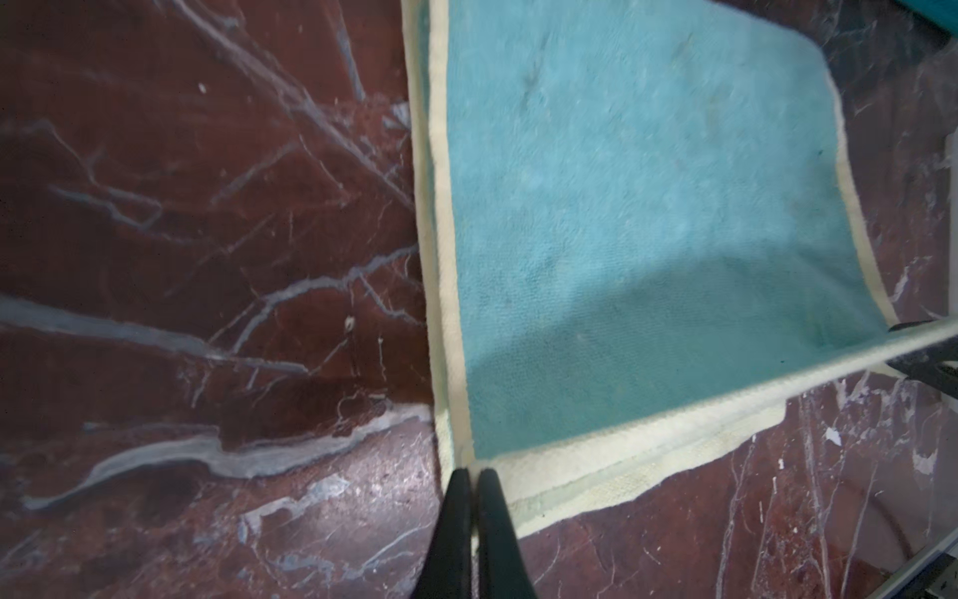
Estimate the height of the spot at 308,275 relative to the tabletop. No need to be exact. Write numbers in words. Zero inches
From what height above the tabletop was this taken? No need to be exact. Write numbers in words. Five inches
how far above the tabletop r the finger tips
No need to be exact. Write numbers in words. Two inches
